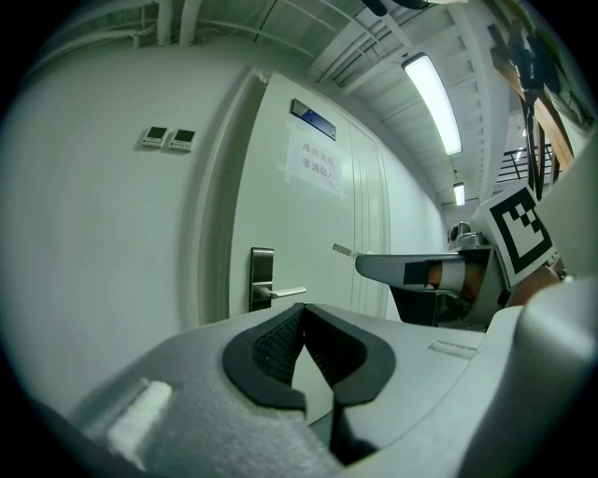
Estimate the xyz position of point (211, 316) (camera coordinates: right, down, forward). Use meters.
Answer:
(-0.263, 0.234, 0.346)

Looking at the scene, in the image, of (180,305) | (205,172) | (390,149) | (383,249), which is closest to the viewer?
(180,305)

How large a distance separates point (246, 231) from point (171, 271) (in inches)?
9.99

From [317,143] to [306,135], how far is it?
64mm

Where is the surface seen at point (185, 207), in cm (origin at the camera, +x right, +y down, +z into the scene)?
(-33.6, -8.8, 34.3)

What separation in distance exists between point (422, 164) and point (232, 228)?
2647 mm

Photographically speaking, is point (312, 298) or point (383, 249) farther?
point (383, 249)

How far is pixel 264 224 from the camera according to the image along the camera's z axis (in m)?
0.409

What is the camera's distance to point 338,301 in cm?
58.2

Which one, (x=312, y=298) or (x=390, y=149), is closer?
(x=312, y=298)

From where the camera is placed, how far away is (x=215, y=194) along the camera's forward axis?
14.99 inches

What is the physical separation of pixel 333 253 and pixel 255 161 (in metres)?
0.450

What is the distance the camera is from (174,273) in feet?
1.044

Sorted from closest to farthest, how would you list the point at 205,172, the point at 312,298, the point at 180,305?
the point at 180,305 < the point at 205,172 < the point at 312,298

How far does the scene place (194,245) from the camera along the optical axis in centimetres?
34.8

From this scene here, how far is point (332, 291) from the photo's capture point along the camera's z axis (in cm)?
56.2

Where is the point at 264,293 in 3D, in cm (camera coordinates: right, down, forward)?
(-10.3, 16.4, 38.8)

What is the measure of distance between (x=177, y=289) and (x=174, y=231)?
0.168 metres

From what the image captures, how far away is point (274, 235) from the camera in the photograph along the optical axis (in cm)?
42.5

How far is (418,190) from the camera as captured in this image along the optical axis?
1469 millimetres

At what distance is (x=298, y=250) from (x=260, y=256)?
13.8 centimetres

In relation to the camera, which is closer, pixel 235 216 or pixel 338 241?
pixel 235 216

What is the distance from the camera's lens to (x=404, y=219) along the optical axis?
3.594ft
